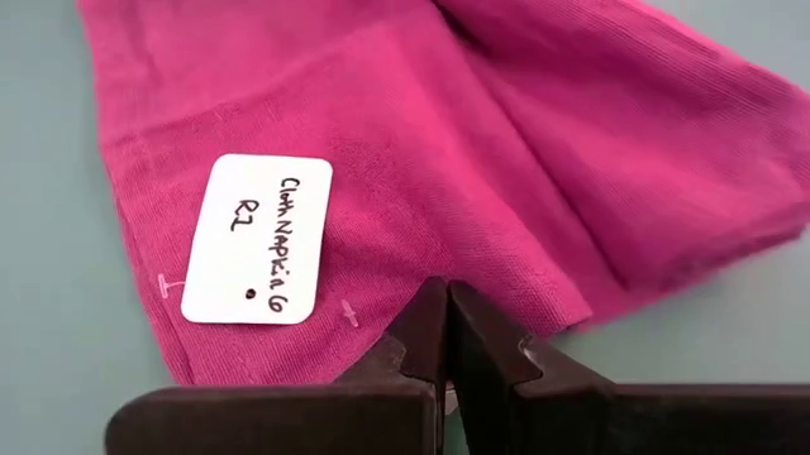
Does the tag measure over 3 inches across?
no

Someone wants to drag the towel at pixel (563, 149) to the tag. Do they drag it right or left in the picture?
left

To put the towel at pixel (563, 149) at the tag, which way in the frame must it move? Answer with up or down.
down

